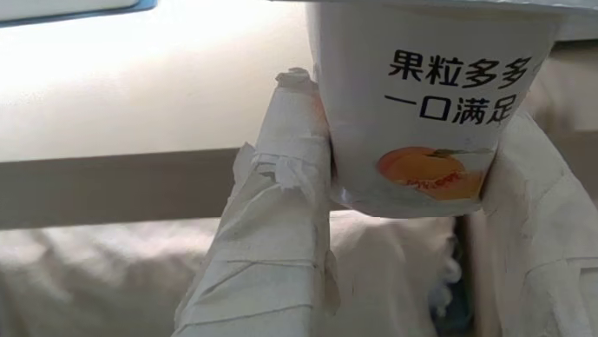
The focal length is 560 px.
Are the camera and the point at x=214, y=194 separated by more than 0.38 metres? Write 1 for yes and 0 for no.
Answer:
1
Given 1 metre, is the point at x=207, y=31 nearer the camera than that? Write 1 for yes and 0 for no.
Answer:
1
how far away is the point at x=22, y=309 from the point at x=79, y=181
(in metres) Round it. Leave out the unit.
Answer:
0.45
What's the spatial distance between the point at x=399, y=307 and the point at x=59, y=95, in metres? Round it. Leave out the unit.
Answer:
0.53
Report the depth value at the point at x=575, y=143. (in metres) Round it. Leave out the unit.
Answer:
0.50
